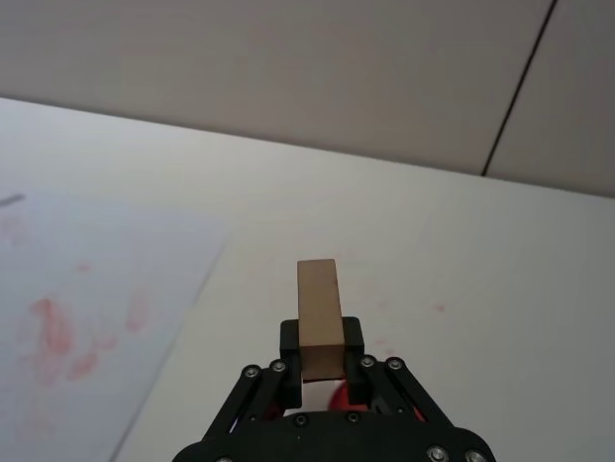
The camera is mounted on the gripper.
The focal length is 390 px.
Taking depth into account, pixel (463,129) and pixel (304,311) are 371 millimeters apart.
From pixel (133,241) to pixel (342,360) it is 228 millimeters.
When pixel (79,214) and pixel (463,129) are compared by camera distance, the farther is pixel (463,129).
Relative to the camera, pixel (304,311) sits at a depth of 162 millimeters.
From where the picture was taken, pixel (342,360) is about 156 millimeters away.
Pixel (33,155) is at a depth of 377 millimeters.
